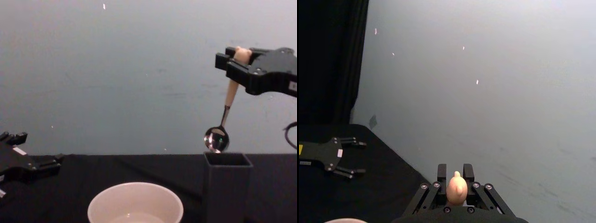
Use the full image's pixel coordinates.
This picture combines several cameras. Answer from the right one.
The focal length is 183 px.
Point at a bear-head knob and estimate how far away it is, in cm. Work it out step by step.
Location: (457, 188)
Endpoints: (446, 188), (467, 188)
Size in pixels = 467 - 446 = 21 px
Physical size ≈ 1.5 cm
Distance from the camera = focal length × physical size / size in pixels = 183 × 1.5 / 21 = 13.1 cm
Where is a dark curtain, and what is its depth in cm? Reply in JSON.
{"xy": [326, 60], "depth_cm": 86.3}
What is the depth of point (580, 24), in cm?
36.0
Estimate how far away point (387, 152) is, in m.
0.717
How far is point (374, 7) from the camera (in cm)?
87.2
